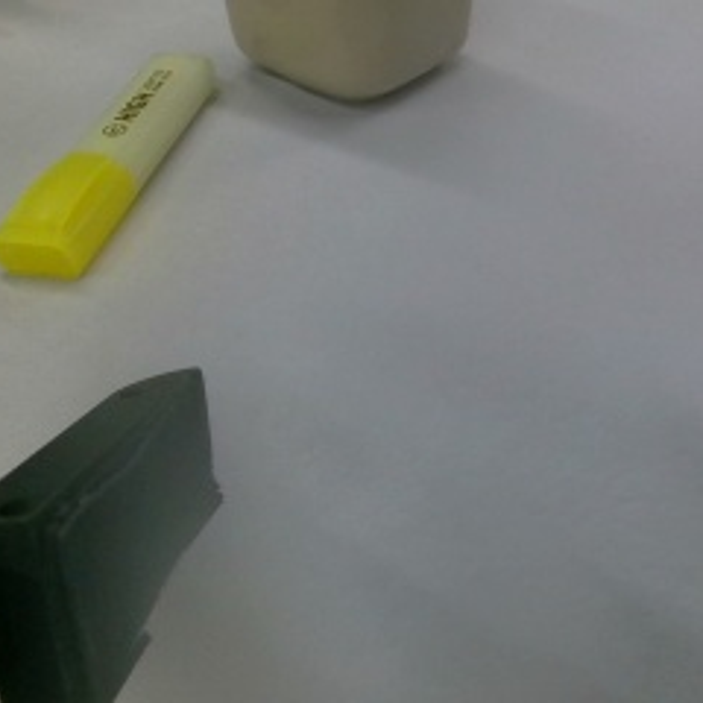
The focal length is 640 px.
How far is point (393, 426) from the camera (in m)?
0.15
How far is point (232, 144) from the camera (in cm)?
22.5
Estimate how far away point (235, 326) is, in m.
0.17
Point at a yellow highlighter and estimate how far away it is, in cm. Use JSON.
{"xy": [51, 235], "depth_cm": 16.7}
